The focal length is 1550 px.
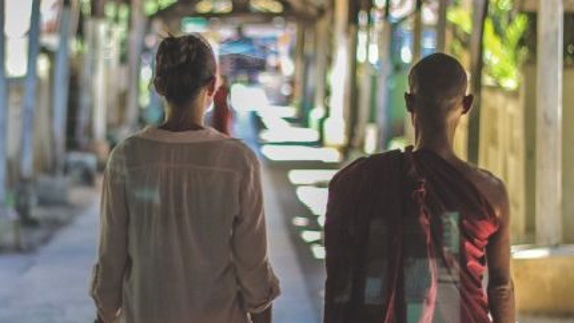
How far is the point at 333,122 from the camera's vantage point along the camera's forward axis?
3095 centimetres

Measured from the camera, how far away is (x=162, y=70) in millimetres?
4113

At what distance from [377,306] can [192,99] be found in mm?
728

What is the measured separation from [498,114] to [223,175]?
11.0 meters

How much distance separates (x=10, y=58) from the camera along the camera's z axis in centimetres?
3494

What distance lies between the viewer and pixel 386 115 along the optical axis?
2400cm

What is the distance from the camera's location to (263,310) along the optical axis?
4108mm

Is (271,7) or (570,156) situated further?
(271,7)

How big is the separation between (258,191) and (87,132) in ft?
68.3

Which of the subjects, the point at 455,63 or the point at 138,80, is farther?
the point at 138,80

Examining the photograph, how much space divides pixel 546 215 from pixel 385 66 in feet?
48.2

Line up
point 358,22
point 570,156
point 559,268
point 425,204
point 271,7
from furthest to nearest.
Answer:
point 271,7 > point 358,22 > point 570,156 > point 559,268 > point 425,204

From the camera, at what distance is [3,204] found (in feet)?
50.8

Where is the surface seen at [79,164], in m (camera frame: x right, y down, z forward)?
(-3.16, 0.05, 23.54)

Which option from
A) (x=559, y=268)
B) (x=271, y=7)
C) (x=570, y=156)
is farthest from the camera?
(x=271, y=7)

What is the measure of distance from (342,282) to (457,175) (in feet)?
1.33

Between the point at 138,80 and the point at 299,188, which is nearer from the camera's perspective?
the point at 299,188

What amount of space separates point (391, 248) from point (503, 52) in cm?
1534

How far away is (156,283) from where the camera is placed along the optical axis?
404 centimetres

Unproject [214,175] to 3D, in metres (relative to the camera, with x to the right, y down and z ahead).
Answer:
(-0.19, 0.04, 4.02)

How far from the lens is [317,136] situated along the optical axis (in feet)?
116

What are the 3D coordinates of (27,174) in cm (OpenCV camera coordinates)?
(-297, 14, 1766)

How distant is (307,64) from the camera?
150 ft
